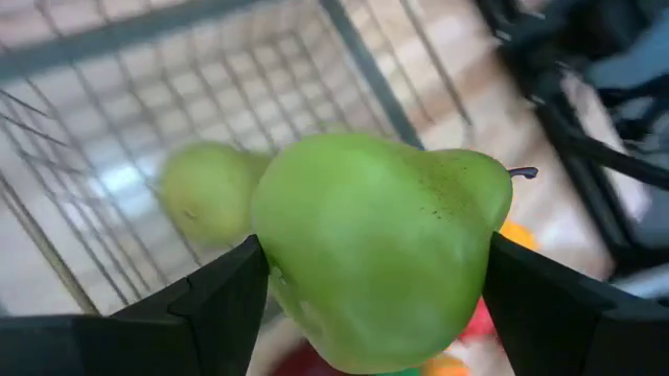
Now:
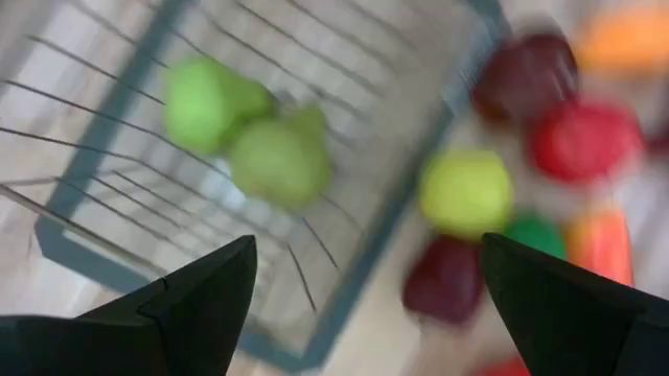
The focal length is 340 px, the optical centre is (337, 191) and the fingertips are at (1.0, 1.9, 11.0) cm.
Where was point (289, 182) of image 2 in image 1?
[222, 210]
